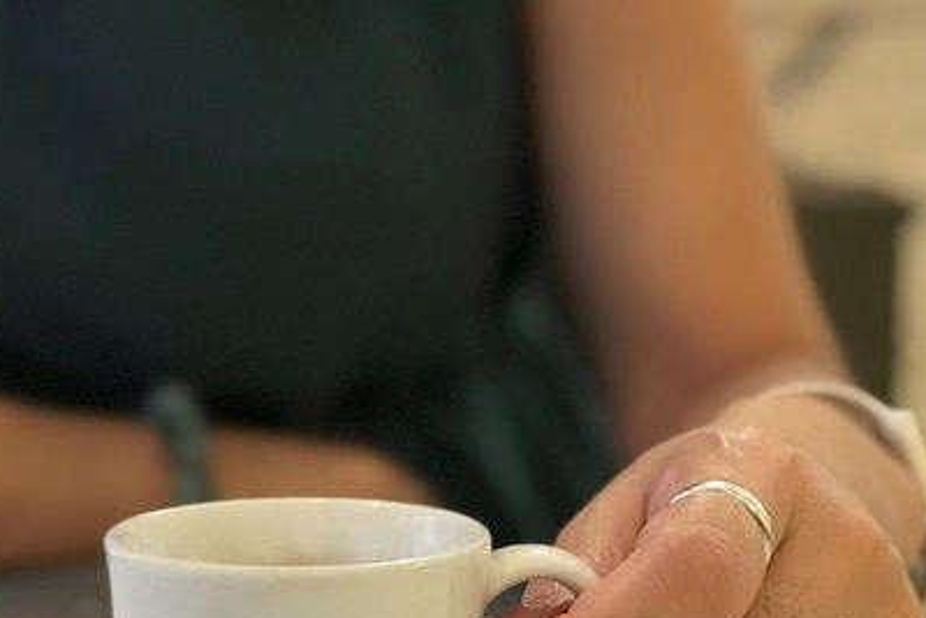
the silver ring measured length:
18 millimeters
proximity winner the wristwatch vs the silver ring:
the silver ring
